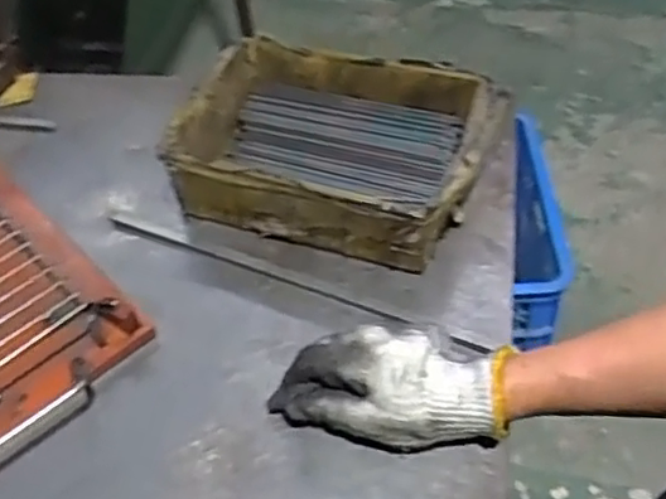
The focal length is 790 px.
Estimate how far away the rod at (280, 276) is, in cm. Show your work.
Edge pixels: (108, 214), (492, 348)
True span ≈ 32.8 cm
Span in pixels = sqrt((492 - 108)^2 + (348 - 214)^2) = 407 px
Depth = focal length * true span / span in pixels = 790 * 32.8 / 407 = 63.7 cm
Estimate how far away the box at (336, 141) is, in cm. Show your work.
Edge pixels: (182, 107), (477, 181)
True span ≈ 26.1 cm
Span in pixels = sqrt((477 - 182)^2 + (181 - 107)^2) = 304 px
Depth = focal length * true span / span in pixels = 790 * 26.1 / 304 = 67.8 cm
